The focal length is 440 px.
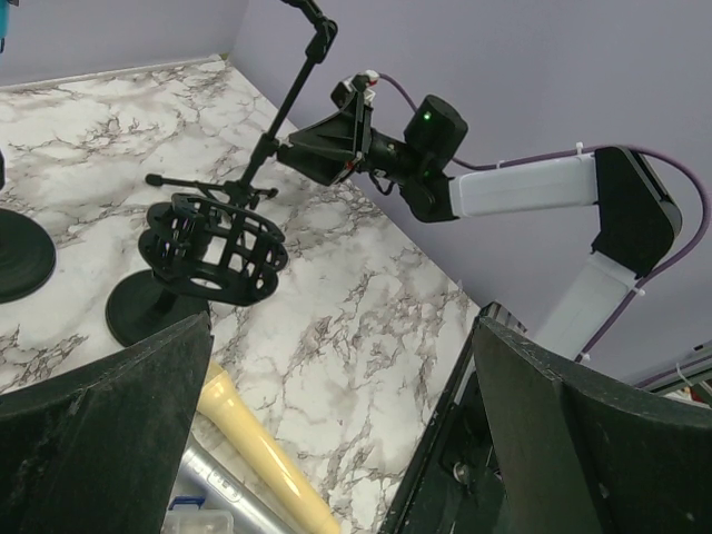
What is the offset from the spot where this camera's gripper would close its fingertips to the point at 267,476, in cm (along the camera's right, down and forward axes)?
(-8.7, 18.9, 29.1)

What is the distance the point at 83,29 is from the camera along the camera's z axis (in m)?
0.592

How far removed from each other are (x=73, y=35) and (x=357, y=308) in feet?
1.797

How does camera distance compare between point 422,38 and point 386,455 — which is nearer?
point 386,455

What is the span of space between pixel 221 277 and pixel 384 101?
586 mm

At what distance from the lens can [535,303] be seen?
85.9 centimetres

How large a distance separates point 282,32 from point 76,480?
2.934 ft

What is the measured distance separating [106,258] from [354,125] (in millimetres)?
335

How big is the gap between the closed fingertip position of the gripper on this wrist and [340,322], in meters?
0.497

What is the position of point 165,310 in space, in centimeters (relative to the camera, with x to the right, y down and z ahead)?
(-21.4, 4.3, 48.0)

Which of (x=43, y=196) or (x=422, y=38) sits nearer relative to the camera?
(x=43, y=196)

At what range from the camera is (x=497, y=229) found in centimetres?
81.8

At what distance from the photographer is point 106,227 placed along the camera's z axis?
51.8 centimetres

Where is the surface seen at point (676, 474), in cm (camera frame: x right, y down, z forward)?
(4.0, 2.6, 5.5)

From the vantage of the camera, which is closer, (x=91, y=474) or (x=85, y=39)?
(x=91, y=474)

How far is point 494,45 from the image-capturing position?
67.7 cm

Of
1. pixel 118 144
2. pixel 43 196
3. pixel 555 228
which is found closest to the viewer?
pixel 43 196

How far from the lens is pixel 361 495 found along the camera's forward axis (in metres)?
0.509

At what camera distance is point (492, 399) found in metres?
0.128

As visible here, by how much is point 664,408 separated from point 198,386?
0.123 meters

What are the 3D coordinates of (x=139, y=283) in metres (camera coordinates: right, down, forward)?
(-0.246, 0.012, 0.486)

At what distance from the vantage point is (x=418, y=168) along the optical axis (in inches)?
23.27

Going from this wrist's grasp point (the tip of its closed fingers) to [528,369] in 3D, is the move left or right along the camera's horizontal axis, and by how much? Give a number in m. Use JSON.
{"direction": "right", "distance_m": 0.046}

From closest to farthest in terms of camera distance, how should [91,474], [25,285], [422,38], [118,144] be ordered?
[91,474] < [25,285] < [118,144] < [422,38]

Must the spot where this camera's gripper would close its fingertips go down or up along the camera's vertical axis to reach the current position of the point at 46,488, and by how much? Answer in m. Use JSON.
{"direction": "down", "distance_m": 0.017}

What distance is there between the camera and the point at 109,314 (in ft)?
1.489

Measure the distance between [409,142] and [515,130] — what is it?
0.248 metres
